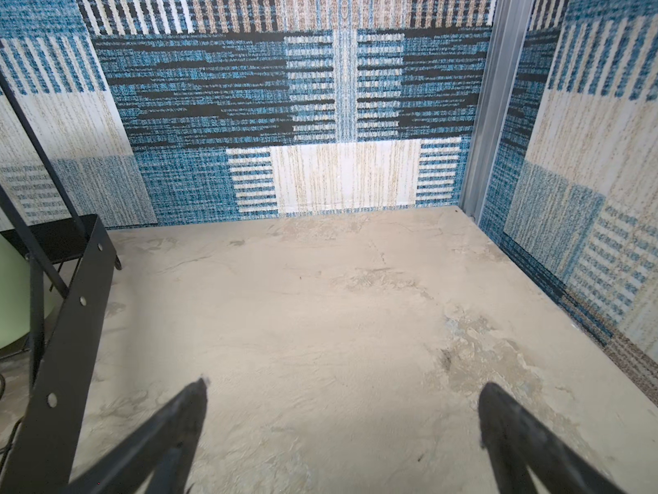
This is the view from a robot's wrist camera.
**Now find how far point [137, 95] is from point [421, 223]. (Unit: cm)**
46.2 cm.

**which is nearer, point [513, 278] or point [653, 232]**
Point [653, 232].

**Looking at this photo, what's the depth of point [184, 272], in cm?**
37.1 cm.

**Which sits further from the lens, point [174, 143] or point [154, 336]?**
Point [174, 143].

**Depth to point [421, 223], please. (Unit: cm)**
44.8 cm.

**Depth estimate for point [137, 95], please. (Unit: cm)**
41.5 cm.

